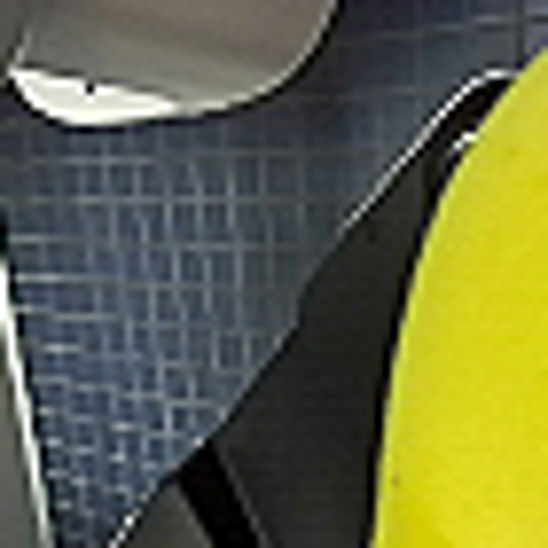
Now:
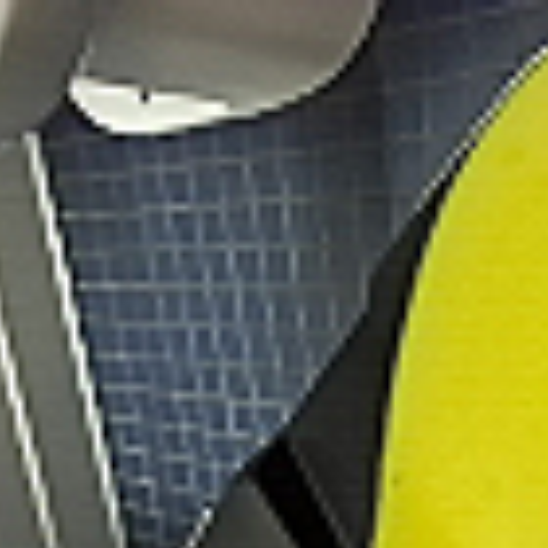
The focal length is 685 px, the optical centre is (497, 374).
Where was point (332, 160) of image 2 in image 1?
[280, 165]
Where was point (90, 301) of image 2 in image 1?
[26, 293]
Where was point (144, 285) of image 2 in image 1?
[84, 279]
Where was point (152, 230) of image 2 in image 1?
[95, 225]
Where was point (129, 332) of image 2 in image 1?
[65, 326]
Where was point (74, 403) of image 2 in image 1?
[3, 395]
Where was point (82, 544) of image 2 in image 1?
[5, 539]
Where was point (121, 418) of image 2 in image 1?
[51, 412]
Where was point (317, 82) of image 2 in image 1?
[271, 81]
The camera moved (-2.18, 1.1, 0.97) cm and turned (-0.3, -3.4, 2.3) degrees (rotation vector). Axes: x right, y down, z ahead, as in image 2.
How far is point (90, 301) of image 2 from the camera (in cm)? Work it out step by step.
Same point in image 1: (26, 293)
Lens distortion: small
Without the rotation = (26, 293) rotated by (0.3, 3.4, -2.3) degrees = (81, 310)
Shift in x = 81 - 90 = -9 px, too small to triangulate
Depth by eye: about 107.7 cm
